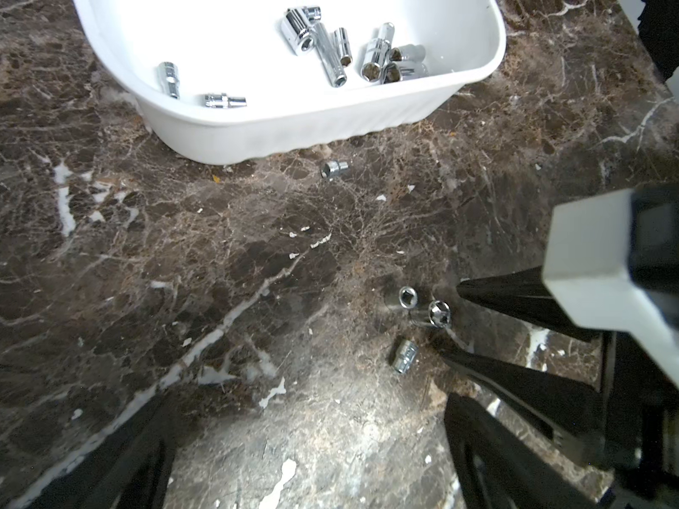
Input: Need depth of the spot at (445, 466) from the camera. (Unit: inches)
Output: The camera is 7.4 inches from the spot at (445, 466).
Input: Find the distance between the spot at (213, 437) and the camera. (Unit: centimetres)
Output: That's 14.5 centimetres.
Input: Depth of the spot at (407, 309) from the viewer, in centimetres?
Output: Roughly 20.2 centimetres from the viewpoint.
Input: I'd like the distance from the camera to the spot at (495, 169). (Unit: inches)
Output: I'd estimate 10.5 inches.
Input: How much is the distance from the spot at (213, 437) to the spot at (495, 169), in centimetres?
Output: Somewhere around 28.7 centimetres.
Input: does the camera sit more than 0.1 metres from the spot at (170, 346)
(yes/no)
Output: yes
